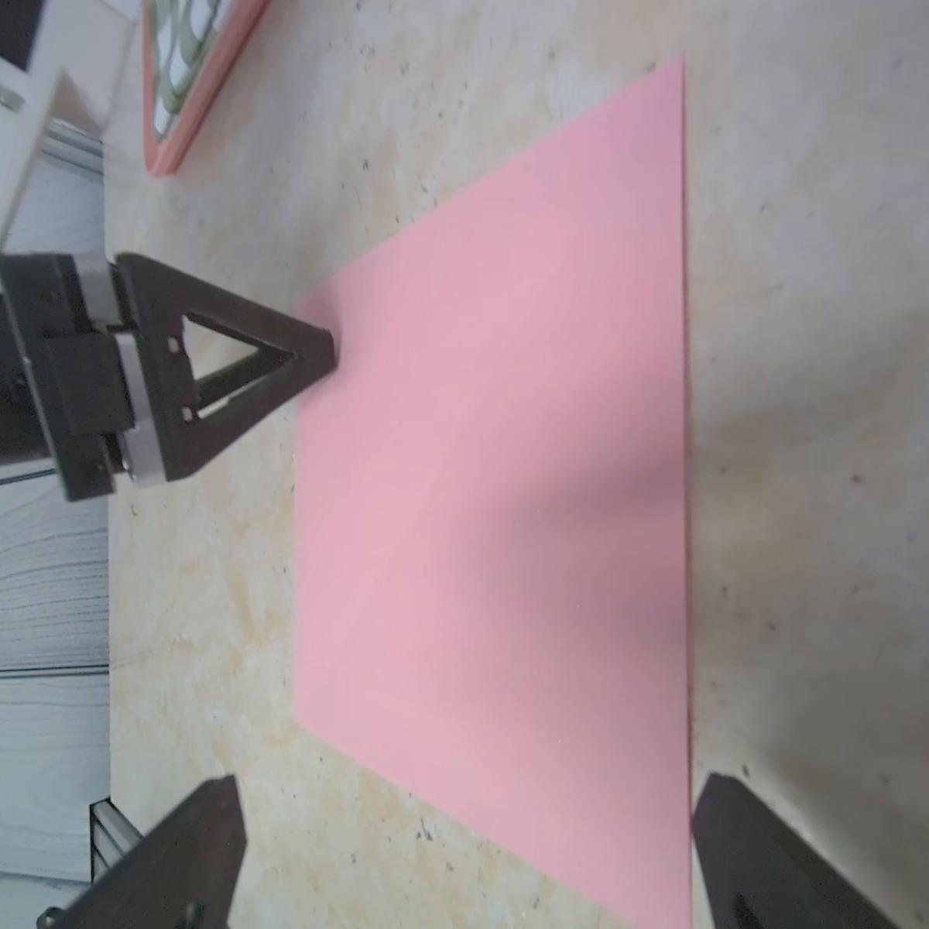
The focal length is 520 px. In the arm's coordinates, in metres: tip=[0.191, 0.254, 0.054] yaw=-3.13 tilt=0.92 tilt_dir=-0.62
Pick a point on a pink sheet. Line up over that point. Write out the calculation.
Pink sheet: pixel (495, 649)
Spot straight below the gripper: (611, 721)
Gap right in the picture ~ -0.039 m
Gap up in the picture ~ 0.008 m
Picture right, in the arm's axes = (cos(yaw), sin(yaw)) = (cos(-3.13), sin(-3.13)) = (-1.000, -0.012)
Picture up, in the arm's axes = (-sin(yaw), cos(yaw)) = (0.012, -1.000)
Move = gap right * picture right + gap up * picture up = -0.039 * (-1.000, -0.012) + 0.008 * (0.012, -1.000) = (0.039, -0.008) m
New position = tip + move = (0.191, 0.254) + (0.039, -0.008) = (0.230, 0.246) m
Length of the move = sqrt(0.039**2 + (-0.008)**2) = 0.040 m
Already lined up (within 0.02 m)? 0.040 >= 0.02, so no
